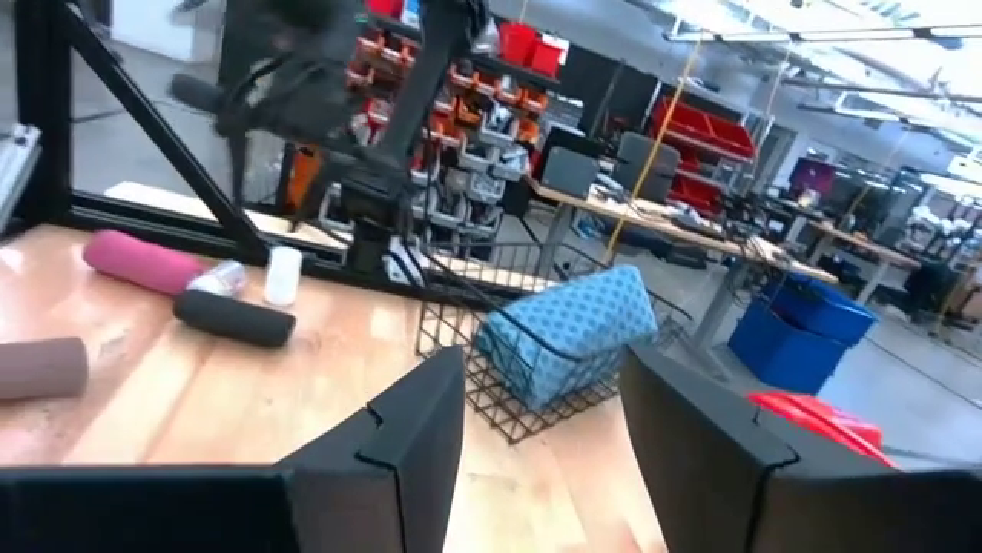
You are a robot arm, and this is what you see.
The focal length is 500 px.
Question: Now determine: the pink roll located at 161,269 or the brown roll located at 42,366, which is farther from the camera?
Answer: the pink roll

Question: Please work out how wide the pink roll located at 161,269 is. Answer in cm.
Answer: about 4.2cm

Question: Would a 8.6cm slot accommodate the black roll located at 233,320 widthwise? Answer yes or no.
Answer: yes

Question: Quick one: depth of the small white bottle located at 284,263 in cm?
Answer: about 55.3cm

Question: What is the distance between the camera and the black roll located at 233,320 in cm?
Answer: about 47.3cm

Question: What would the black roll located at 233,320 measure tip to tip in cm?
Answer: about 11.0cm

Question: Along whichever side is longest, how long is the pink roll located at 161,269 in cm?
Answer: about 10.9cm

